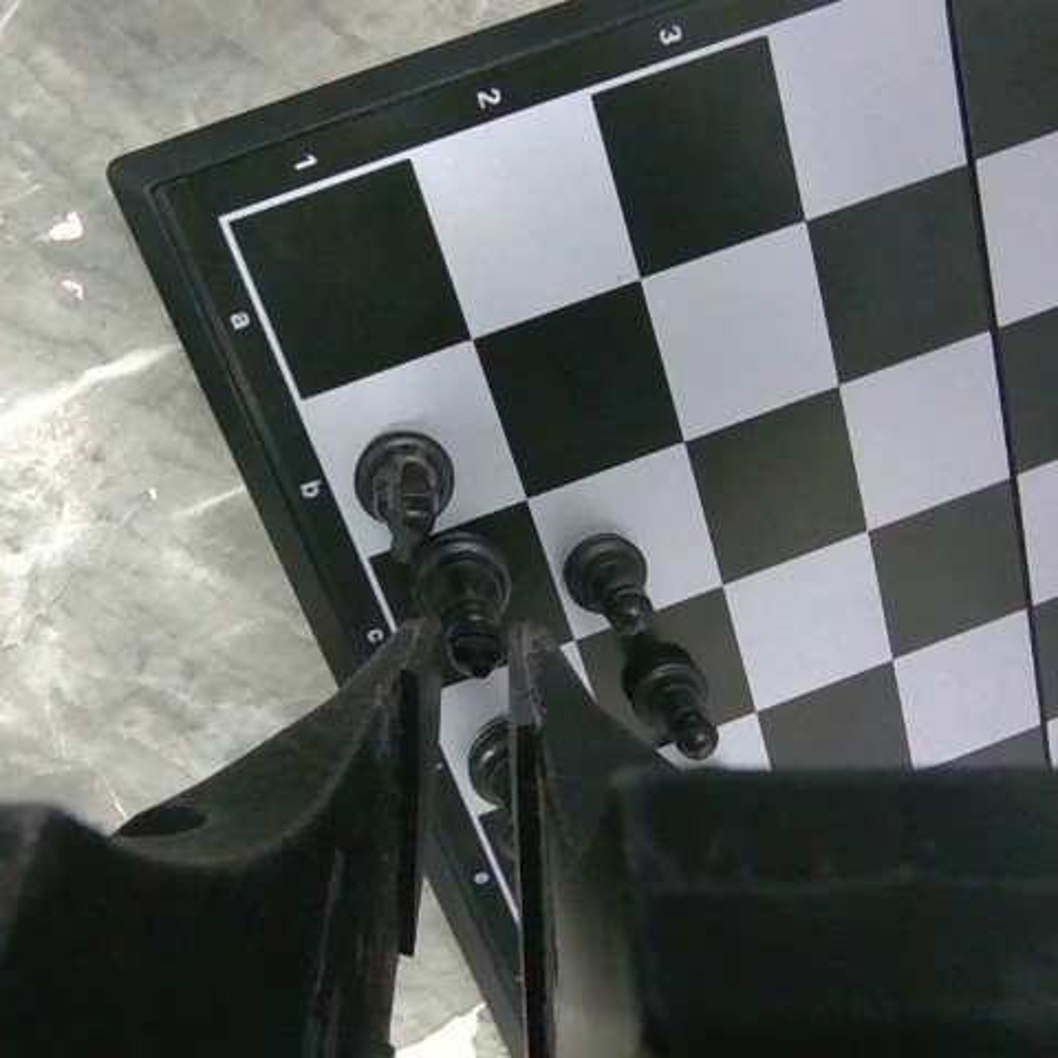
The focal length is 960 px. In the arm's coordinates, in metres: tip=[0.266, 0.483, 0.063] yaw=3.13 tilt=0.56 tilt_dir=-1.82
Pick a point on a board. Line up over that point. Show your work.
Board: pixel (821, 285)
Where the gripper would land: (460, 585)
Error right in the image ≈ 0.067 m
Error up in the image ≈ 0.051 m
Image right, in the arm's axes = (cos(yaw), sin(yaw)) = (cos(3.13), sin(3.13)) = (-1.000, 0.012)
Image up, in the arm's axes = (-sin(yaw), cos(yaw)) = (-0.012, -1.000)
Move = error right * image right + error up * image up = 0.067 * (-1.000, 0.012) + 0.051 * (-0.012, -1.000) = (-0.068, -0.050) m
Target = tip + move = (0.266, 0.483) + (-0.068, -0.050) = (0.198, 0.433) m
Length of the move = sqrt((-0.068)^2 + (-0.050)^2) = 0.084 m
Lined up before moving (within 0.02 m)? 0.084 >= 0.02, so no
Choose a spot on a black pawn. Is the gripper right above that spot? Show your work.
Black pawn: pixel (406, 468)
Where the gripper would land: (460, 585)
Error right in the image ≈ -0.009 m
Error up in the image ≈ 0.022 m
Image right, in the arm's axes = (cos(yaw), sin(yaw)) = (cos(3.13), sin(3.13)) = (-1.000, 0.012)
Image up, in the arm's axes = (-sin(yaw), cos(yaw)) = (-0.012, -1.000)
Move = error right * image right + error up * image up = -0.009 * (-1.000, 0.012) + 0.022 * (-0.012, -1.000) = (0.009, -0.022) m
Target = tip + move = (0.266, 0.483) + (0.009, -0.022) = (0.275, 0.461) m
Length of the move = sqrt(0.009^2 + (-0.022)^2) = 0.024 m
Lined up (within 0.02 m)? 0.024 >= 0.02, so no
